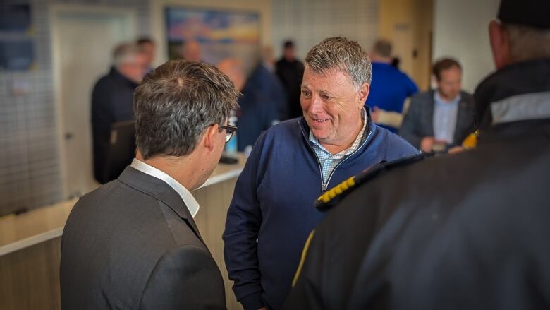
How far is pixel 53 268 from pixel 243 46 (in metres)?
5.51

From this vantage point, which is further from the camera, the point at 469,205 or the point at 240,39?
the point at 240,39

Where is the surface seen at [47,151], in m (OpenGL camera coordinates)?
(-2.12, 0.03, -5.16)

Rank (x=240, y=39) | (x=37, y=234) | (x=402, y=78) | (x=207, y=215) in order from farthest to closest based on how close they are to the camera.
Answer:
1. (x=240, y=39)
2. (x=402, y=78)
3. (x=207, y=215)
4. (x=37, y=234)

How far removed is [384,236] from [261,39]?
7.17 metres

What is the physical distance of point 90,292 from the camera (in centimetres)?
113

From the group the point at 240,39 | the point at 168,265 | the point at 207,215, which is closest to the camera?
the point at 168,265

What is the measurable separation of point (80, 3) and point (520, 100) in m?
5.28

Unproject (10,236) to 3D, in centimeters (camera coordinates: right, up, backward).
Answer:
(-102, -31, -212)

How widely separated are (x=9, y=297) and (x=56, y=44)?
360cm

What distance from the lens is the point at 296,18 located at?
807 cm

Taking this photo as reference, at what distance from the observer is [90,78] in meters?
5.51

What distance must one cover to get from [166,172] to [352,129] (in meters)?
0.67

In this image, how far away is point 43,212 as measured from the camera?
97.6 inches

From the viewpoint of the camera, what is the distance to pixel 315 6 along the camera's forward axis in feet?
26.5

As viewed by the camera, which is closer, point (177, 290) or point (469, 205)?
point (469, 205)

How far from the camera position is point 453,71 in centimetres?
364

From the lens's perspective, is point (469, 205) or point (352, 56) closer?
point (469, 205)

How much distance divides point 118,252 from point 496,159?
74cm

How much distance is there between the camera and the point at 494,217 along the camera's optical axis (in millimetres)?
692

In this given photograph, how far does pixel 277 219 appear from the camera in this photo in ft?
5.38

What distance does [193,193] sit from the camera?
8.75 ft

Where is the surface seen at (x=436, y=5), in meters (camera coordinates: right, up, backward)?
(1.37, 1.27, -4.69)
